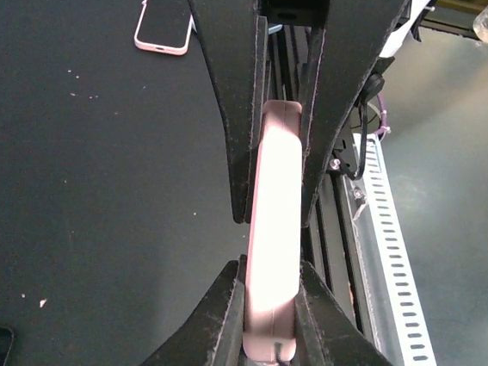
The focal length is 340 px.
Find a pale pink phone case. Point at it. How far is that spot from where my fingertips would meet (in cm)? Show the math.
Where the fingertips would meet: pixel (270, 278), depth ≈ 9.6 cm
Pale pink phone case: pixel (275, 232), depth ≈ 8.3 cm
Forward = object depth - fingertip depth = 8.3 - 9.6 = -1.3 cm
Right of the fingertips ≈ 0.1 cm
Down from the fingertips ≈ -1.6 cm
Total distance = √(forward² + right² + down²) = √((-1.3)² + 0.1² + (-1.6)²) = 2.1 cm
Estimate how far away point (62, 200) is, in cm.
35.0
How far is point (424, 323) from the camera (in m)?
0.385
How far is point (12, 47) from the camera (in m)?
0.431
